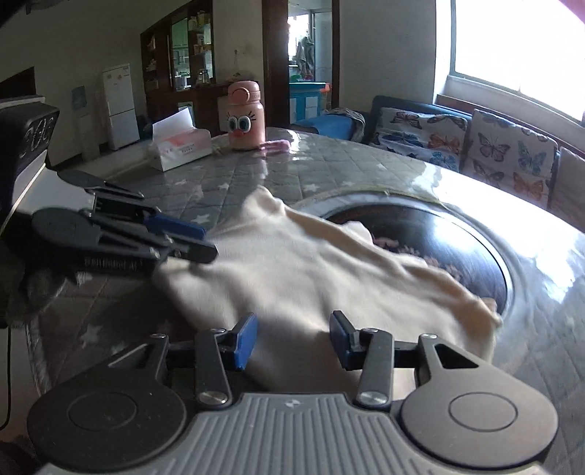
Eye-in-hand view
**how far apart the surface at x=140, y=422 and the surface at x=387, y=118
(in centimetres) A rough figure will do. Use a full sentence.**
From the surface at x=140, y=422 to the surface at x=387, y=118 it is 194 centimetres.

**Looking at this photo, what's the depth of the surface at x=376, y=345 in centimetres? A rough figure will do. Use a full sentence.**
The camera depth at the surface at x=376, y=345 is 8 centimetres.

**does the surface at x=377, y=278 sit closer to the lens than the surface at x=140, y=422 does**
No.

